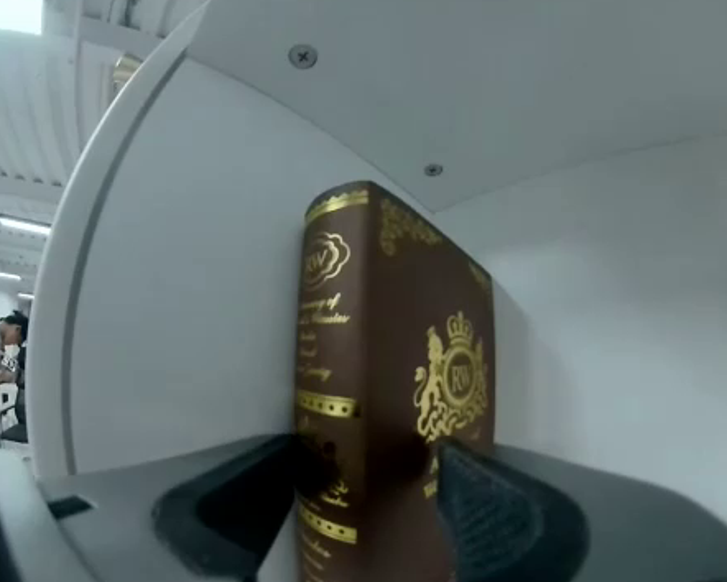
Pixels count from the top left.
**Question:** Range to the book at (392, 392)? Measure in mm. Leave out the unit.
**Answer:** 82

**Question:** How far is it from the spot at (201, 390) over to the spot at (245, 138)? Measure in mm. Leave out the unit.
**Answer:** 116

